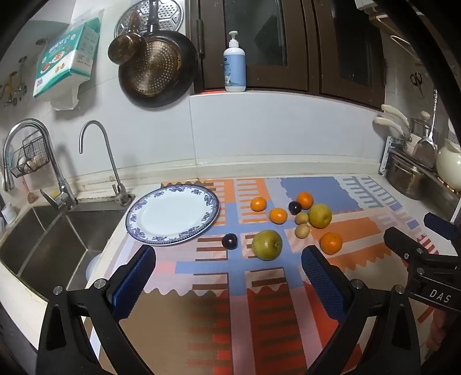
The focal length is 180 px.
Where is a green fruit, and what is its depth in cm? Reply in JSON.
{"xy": [266, 245], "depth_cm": 25.1}
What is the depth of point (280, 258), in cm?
27.0
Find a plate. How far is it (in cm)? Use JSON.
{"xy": [170, 215], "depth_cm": 37.9}
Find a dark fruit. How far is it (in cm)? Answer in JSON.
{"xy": [229, 240], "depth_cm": 28.9}
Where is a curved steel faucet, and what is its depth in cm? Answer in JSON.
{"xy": [124, 198], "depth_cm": 45.3}
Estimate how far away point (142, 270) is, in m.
0.08
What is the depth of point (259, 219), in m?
0.36
